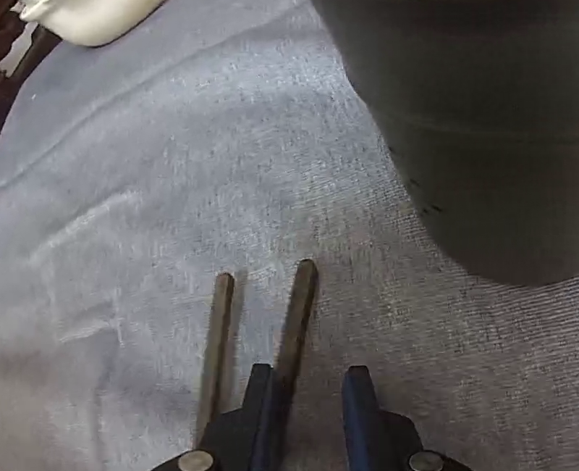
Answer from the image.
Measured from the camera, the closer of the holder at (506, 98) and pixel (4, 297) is the holder at (506, 98).
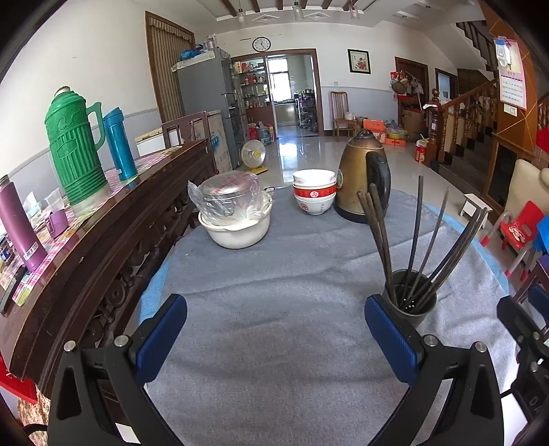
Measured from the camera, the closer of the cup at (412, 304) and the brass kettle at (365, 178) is the cup.
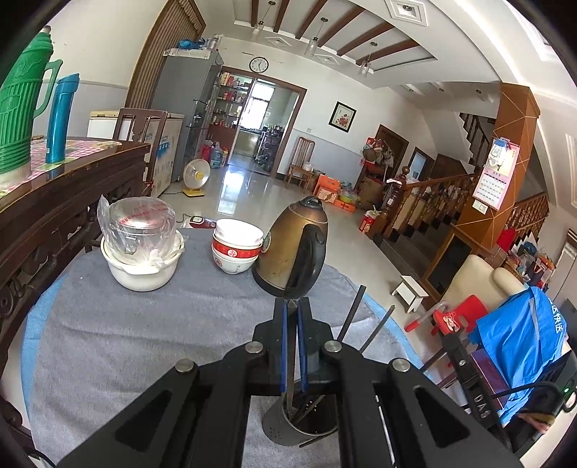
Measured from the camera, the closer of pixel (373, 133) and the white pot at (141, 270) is the white pot at (141, 270).
